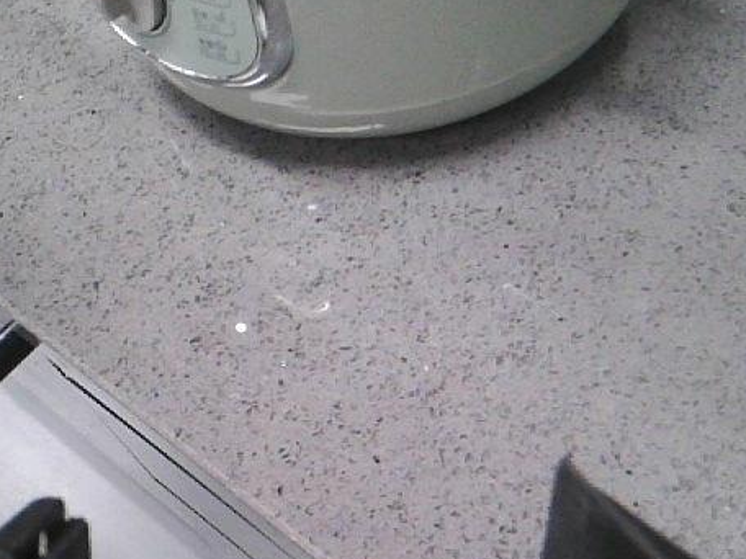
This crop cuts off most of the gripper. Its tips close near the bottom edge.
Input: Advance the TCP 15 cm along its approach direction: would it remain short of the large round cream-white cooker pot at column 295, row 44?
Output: Yes.
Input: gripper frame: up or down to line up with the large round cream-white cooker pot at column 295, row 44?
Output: Up.
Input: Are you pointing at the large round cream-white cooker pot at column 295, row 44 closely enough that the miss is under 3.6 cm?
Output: No.
